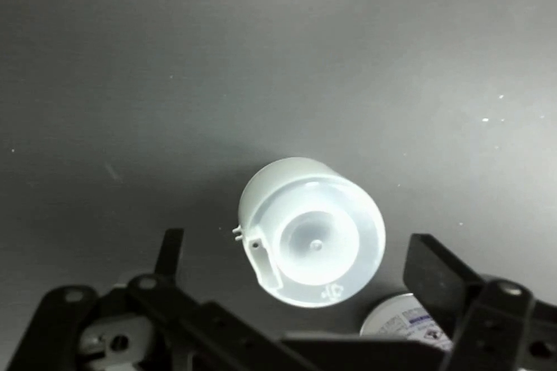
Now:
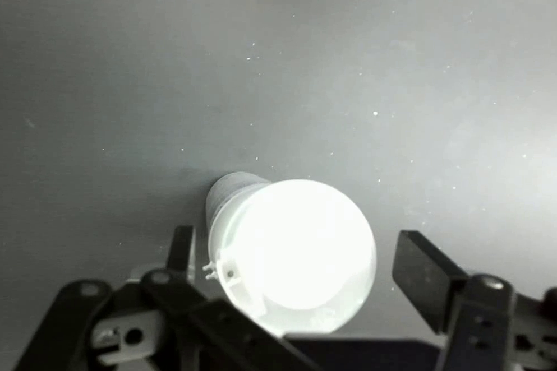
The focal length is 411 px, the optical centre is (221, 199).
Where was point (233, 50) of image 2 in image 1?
[464, 104]
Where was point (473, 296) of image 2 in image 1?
on the gripper
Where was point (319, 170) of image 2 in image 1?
hidden
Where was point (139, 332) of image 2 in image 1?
on the gripper
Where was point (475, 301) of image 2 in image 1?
on the gripper
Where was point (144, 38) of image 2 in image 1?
[322, 64]
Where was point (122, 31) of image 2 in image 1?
[288, 46]
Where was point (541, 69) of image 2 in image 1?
out of view
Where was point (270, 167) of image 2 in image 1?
hidden
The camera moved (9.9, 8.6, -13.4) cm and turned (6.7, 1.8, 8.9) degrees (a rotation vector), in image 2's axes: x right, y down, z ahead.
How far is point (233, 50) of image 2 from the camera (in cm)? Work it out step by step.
Same point in image 1: (464, 104)
Lens distortion: small
With the camera's turn undone = (464, 104) rotated by (-6.7, -1.8, -8.9) degrees = (428, 121)
Shift in x = 428 - 233 = 195 px
Pixels from centre = 428 - 221 = 207 px
Depth = (focal length × move right - pixels from centre × move ahead) / shift = (411 × 9.9 - 207 × (-13.4)) / 195 = (4068.9 - (-2773.8)) / 195 = 6842.7 / 195 = 35.1 cm
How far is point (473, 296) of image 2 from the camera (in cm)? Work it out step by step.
Same point in image 1: it moves with the camera, so can't triangulate
Depth ≈ 10.9 cm
